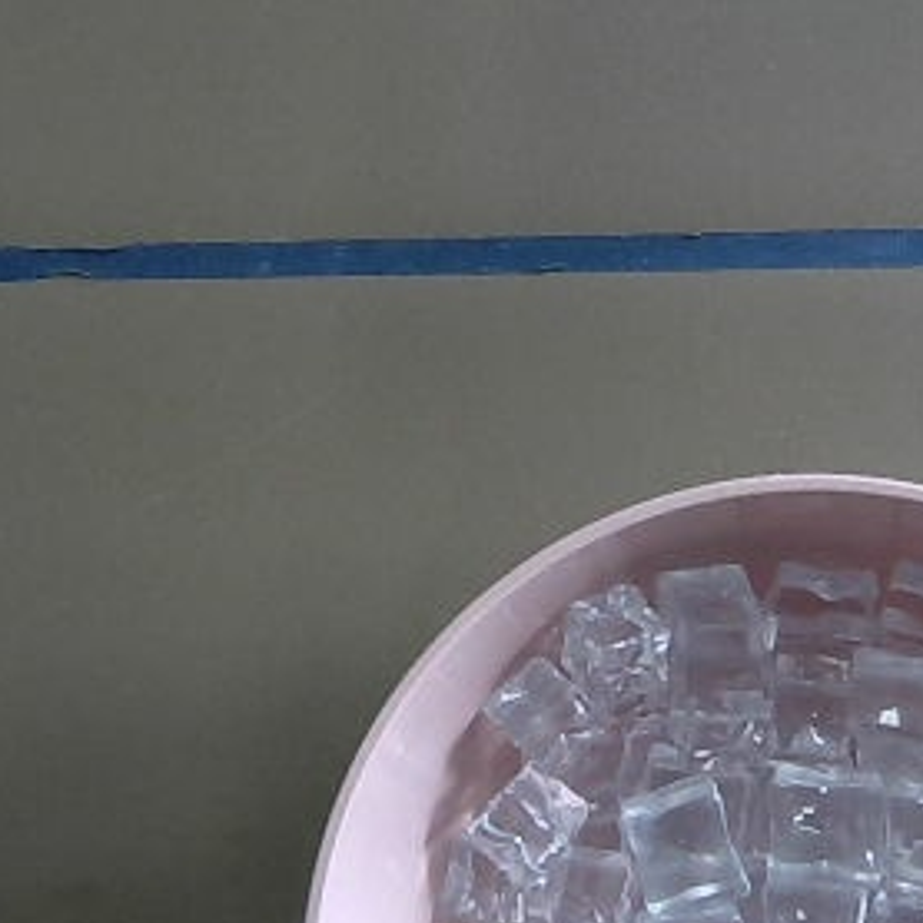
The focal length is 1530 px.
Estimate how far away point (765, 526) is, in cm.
32.2
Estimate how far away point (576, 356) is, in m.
0.41
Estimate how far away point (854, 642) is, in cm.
34.3
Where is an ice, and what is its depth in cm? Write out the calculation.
Position in the image: (675, 825)
Edges: (663, 788), (697, 896)
Span in the image = √((697 − 663)² + (896 − 788)²) = 113 px
Real span ≈ 2.5 cm
Distance from the camera = focal length × real span ÷ span in the image = 1530 × 2.5 ÷ 113 = 33.8 cm
